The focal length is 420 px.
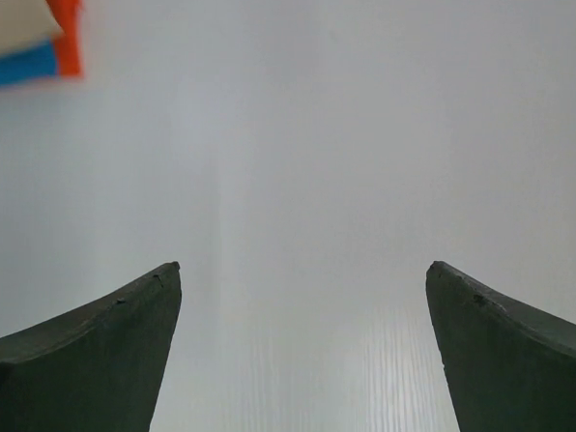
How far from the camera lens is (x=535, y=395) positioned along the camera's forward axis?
0.250ft

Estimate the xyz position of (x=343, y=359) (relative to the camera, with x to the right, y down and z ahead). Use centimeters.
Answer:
(4.5, 11.5, 32.9)

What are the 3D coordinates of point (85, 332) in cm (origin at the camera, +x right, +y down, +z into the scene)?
(-4.2, 2.4, 8.8)

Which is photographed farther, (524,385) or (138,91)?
(138,91)

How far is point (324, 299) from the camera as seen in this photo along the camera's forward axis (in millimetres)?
339

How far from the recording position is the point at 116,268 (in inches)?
12.79

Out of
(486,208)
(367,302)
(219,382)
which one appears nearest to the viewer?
(219,382)

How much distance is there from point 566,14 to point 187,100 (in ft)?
1.414

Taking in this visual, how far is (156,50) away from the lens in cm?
37.5

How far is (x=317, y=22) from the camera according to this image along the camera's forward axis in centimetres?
40.5

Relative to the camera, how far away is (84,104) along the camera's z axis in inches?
13.93

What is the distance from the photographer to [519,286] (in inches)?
14.35

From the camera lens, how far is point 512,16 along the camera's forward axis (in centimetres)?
44.2

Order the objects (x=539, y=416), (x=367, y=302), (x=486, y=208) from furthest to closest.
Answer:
(x=486, y=208) → (x=367, y=302) → (x=539, y=416)

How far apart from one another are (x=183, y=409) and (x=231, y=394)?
1.41 inches

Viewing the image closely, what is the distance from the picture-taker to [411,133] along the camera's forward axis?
38.8 centimetres

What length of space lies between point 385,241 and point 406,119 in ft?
0.400

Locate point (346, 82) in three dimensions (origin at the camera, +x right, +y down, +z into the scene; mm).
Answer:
(56, -126, 393)

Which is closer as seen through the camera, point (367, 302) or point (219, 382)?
point (219, 382)

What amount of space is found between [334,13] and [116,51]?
208mm

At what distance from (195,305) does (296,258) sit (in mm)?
88

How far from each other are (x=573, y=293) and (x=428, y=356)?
0.518ft

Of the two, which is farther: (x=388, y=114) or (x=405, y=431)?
(x=388, y=114)
